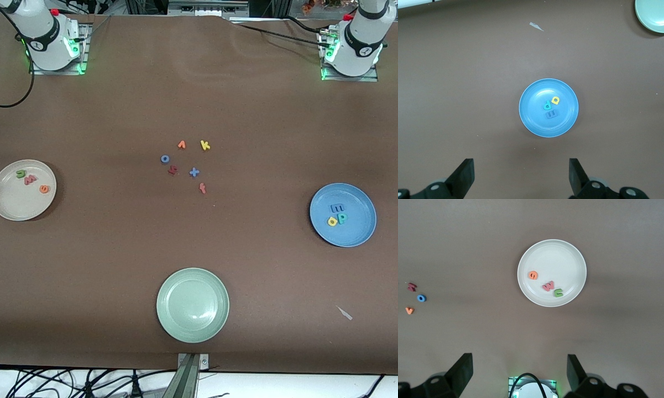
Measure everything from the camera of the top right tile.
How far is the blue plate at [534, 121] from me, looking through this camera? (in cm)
55.0
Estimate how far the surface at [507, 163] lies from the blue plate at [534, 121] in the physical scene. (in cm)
18.4
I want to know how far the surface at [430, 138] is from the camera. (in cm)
57.0
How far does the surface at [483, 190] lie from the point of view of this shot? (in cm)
57.9
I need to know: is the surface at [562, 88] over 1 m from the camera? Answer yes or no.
No
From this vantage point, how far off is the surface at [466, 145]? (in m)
0.569
